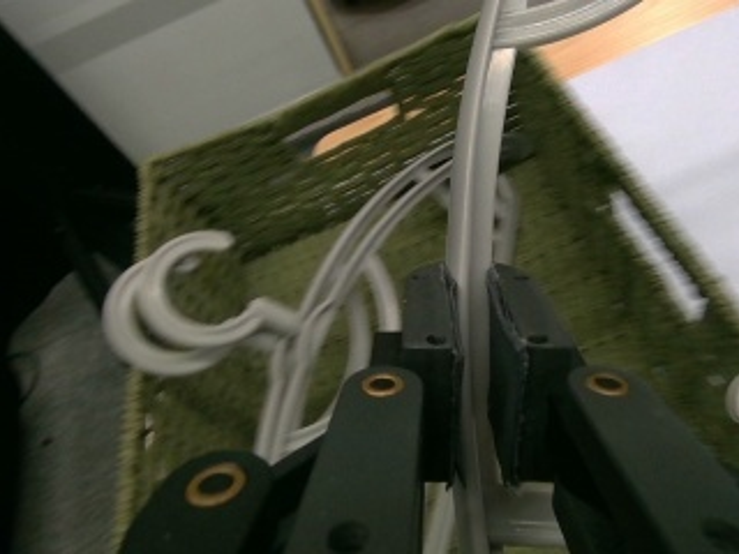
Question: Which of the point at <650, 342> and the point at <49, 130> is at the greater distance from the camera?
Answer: I'd go with the point at <49, 130>.

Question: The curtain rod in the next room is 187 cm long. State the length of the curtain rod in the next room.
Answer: 187 cm

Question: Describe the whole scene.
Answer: A black gripper is holding a light grey plastic hanger over a green woven basket. More hangers lie in the basket, with their hooks towards the left. Part of a white surface and some wood show around the basket.

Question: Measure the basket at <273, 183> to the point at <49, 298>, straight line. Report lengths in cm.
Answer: approx 128.7 centimetres

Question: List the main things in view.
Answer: Black gripper, grey hangers, green woven basket, white surface

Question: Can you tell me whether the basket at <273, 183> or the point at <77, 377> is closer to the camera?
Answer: The basket at <273, 183> is closer to the camera.

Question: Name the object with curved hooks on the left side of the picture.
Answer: Light grey clothes hangers

